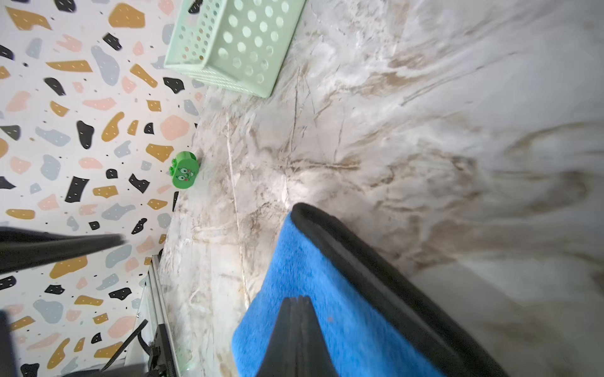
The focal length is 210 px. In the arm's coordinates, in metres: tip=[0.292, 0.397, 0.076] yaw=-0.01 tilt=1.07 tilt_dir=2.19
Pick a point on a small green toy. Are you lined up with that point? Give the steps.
Small green toy: at (185, 166)
Where the gripper would land if it went straight down: (341, 300)
Error right in the picture ≈ -0.330 m
Error up in the picture ≈ 0.176 m
Picture right, in the arm's axes = (cos(yaw), sin(yaw)) = (cos(-0.01), sin(-0.01)) = (1.000, -0.010)
Picture up, in the arm's axes = (-sin(yaw), cos(yaw)) = (0.010, 1.000)
Move = error right × picture right + error up × picture up = -0.330 × (1.000, -0.010) + 0.176 × (0.010, 1.000) = (-0.328, 0.179) m
New position = tip + move = (0.292, 0.397) + (-0.328, 0.179) = (-0.036, 0.576) m
Distance to move = √((-0.328)² + 0.179²) = 0.374 m
Lined up (within 0.02 m)? 0.374 ≥ 0.02, so no
